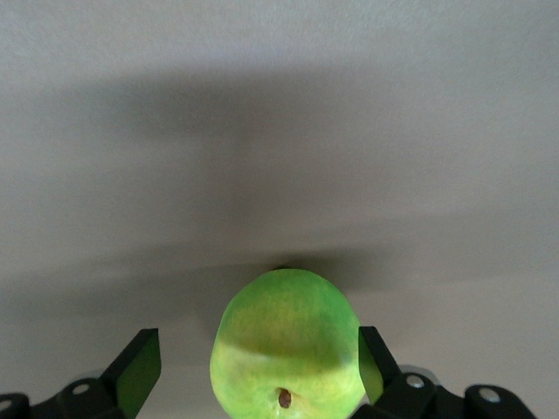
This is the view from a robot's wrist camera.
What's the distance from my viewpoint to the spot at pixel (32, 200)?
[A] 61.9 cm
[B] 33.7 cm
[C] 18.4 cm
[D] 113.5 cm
[C] 18.4 cm

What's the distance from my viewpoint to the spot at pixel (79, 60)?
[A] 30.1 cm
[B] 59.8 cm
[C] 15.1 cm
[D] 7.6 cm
[C] 15.1 cm

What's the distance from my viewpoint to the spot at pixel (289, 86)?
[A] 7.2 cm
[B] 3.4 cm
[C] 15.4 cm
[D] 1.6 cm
[C] 15.4 cm

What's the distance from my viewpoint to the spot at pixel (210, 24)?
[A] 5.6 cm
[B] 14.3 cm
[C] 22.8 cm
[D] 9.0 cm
[B] 14.3 cm

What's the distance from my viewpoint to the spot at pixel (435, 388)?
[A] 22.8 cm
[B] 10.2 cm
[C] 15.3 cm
[B] 10.2 cm

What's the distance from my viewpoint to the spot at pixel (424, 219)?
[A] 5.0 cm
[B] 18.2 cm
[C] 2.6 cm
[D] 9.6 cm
[B] 18.2 cm

